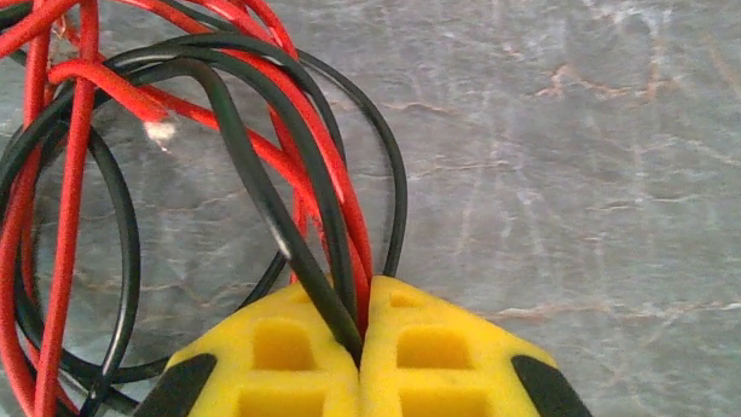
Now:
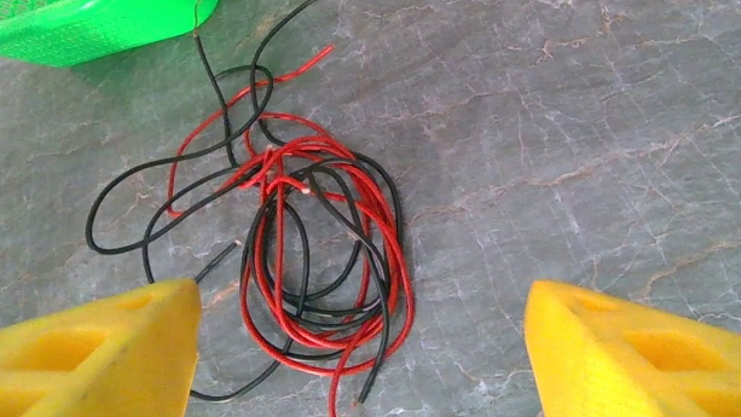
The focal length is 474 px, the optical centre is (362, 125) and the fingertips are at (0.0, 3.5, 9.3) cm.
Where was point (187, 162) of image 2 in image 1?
out of view
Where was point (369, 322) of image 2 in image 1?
out of view
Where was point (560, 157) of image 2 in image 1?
[515, 276]
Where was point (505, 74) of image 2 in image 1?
[483, 90]
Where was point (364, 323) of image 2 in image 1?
out of view
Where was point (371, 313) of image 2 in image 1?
out of view
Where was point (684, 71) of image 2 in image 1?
[719, 210]
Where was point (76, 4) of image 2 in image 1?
out of view
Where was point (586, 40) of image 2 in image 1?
[618, 96]
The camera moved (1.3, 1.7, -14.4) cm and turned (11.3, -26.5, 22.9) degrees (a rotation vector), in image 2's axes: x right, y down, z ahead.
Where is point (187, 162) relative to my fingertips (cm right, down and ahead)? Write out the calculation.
In image 1: out of view, so can't triangulate
Depth: about 33.0 cm
Right of the camera = (x - centre x) * depth / focal length = (187 - 362) * 33.0 / 474 = -12.2 cm
Down from the camera = (y - centre y) * depth / focal length = (162 - 125) * 33.0 / 474 = 2.6 cm
Offset = (right, down, depth) - fingertips = (-12.2, 2.6, 33.0) - (0.0, 3.5, 9.3) = (-12.2, -0.9, 23.7) cm
Between the fingers? no
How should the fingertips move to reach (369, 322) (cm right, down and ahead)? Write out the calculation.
In image 1: out of view, so can't triangulate
Depth: about 23.7 cm
Right of the camera = (x - centre x) * depth / focal length = (369 - 362) * 23.7 / 474 = 0.4 cm
Down from the camera = (y - centre y) * depth / focal length = (322 - 125) * 23.7 / 474 = 9.8 cm
Offset = (right, down, depth) - fingertips = (0.4, 9.8, 23.7) - (0.0, 3.5, 9.3) = (0.4, 6.3, 14.4) cm
Between the fingers? no
